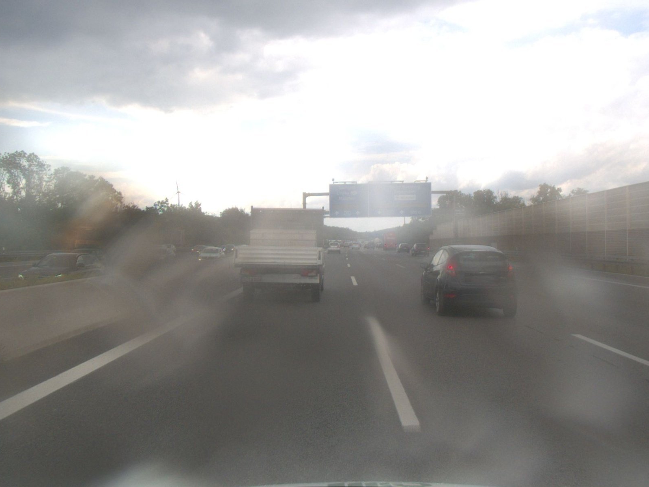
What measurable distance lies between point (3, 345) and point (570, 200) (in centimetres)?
5732

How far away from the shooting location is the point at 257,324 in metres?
12.5

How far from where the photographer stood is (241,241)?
15.8 m

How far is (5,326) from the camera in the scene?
8.67 meters

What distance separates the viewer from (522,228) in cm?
7514

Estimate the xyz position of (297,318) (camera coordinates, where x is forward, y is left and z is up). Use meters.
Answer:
(13.46, 0.55, -1.46)

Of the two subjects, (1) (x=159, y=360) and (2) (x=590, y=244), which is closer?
(1) (x=159, y=360)

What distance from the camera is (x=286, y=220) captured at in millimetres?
16564

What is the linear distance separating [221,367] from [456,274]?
5.56 m

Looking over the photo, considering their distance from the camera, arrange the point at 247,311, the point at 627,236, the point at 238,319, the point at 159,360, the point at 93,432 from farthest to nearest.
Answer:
the point at 627,236
the point at 247,311
the point at 238,319
the point at 159,360
the point at 93,432

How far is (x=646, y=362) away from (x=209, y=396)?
229 inches

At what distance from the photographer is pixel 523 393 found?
678cm

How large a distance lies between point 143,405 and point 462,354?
184 inches

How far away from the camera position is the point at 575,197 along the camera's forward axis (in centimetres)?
5818

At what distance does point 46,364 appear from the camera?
8.26 m

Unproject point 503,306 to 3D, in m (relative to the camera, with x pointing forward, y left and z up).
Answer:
(11.94, -3.30, -1.10)

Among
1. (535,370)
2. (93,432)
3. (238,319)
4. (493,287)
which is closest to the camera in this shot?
(93,432)

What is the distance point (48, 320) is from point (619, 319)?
1094 centimetres

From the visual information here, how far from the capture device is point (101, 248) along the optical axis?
61.2m

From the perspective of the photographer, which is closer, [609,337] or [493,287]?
[609,337]

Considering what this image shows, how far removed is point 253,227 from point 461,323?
6558mm

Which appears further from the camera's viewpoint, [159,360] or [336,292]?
[336,292]

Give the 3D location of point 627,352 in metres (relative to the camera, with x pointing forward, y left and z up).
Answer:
(9.41, -4.41, -1.51)
